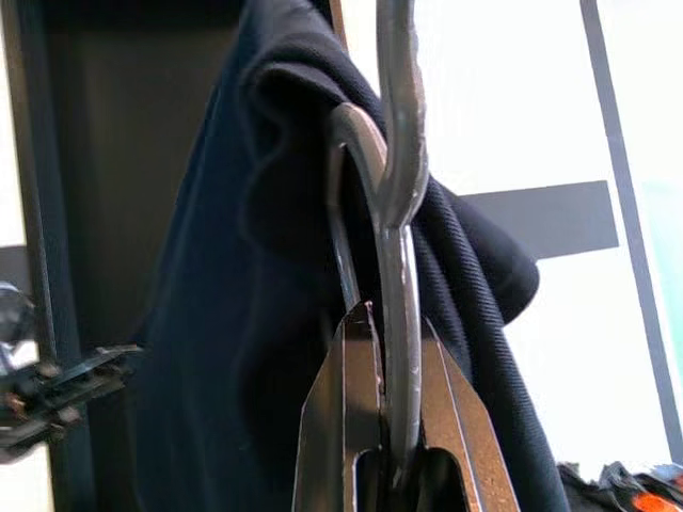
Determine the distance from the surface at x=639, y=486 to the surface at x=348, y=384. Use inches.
Around 52.9 in
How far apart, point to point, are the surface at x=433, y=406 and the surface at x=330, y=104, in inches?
Around 2.8 in
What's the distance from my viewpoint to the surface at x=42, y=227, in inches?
Around 29.2 in
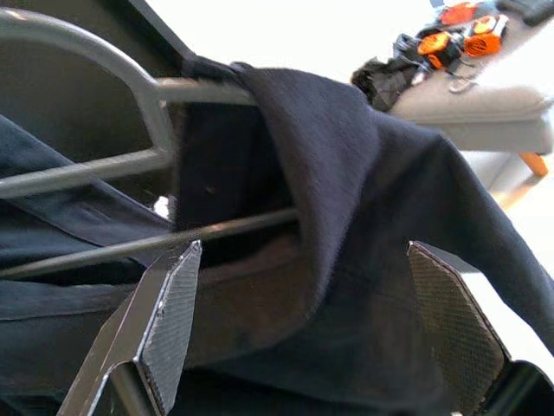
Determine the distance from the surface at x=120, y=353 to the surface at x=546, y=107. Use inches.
Around 40.2 in
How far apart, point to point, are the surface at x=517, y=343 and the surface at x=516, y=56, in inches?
Around 41.2 in
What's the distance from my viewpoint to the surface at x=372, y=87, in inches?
Around 43.3 in
